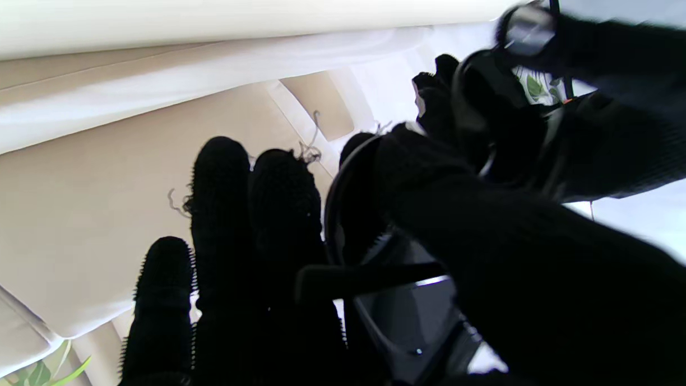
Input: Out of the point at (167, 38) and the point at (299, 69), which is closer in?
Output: the point at (167, 38)
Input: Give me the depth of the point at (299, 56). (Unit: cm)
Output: 49.8 centimetres
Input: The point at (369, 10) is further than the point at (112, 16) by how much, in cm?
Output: 21.2 centimetres
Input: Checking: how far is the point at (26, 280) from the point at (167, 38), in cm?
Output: 31.1 centimetres
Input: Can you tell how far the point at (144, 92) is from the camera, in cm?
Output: 36.7 centimetres
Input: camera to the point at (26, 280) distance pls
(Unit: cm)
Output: 29.2 centimetres
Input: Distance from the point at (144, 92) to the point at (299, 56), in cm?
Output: 23.9 centimetres
